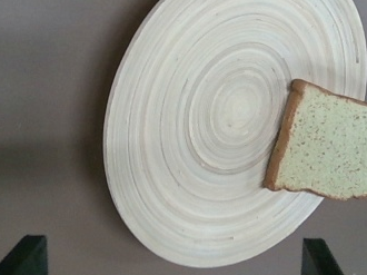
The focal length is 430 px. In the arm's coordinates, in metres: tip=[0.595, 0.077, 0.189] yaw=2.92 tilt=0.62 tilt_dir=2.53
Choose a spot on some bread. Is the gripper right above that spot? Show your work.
Bread: at (335, 145)
Where the gripper would land: (43, 102)
Gap right in the image ≈ 0.273 m
Gap up in the image ≈ -0.092 m
Image right, in the arm's axes = (cos(yaw), sin(yaw)) = (cos(2.92), sin(2.92)) = (-0.976, 0.220)
Image up, in the arm's axes = (-sin(yaw), cos(yaw)) = (-0.220, -0.976)
Move = gap right × image right + gap up × image up = 0.273 × (-0.976, 0.220) + (-0.092) × (-0.220, -0.976) = (-0.246, 0.150) m
Goal = tip + move = (0.595, 0.077) + (-0.246, 0.150) = (0.349, 0.227) m
Distance to move = √((-0.246)² + 0.150²) = 0.288 m
Lined up (within 0.02 m)? 0.288 ≥ 0.02, so no
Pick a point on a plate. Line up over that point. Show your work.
Plate: at (211, 111)
Where the gripper would land: (43, 102)
Gap right in the image ≈ 0.144 m
Gap up in the image ≈ -0.037 m
Image right, in the arm's axes = (cos(yaw), sin(yaw)) = (cos(2.92), sin(2.92)) = (-0.976, 0.220)
Image up, in the arm's axes = (-sin(yaw), cos(yaw)) = (-0.220, -0.976)
Move = gap right × image right + gap up × image up = 0.144 × (-0.976, 0.220) + (-0.037) × (-0.220, -0.976) = (-0.132, 0.068) m
Goal = tip + move = (0.595, 0.077) + (-0.132, 0.068) = (0.463, 0.145) m
Distance to move = √((-0.132)² + 0.068²) = 0.148 m
Lined up before the move (within 0.02 m)? 0.148 ≥ 0.02, so no
